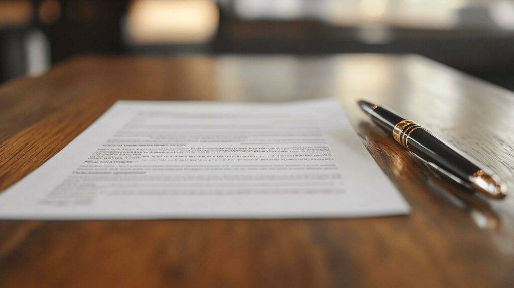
1. will need to grip the gold pen tip, how wide is it
I need it in cm.
1.2 cm
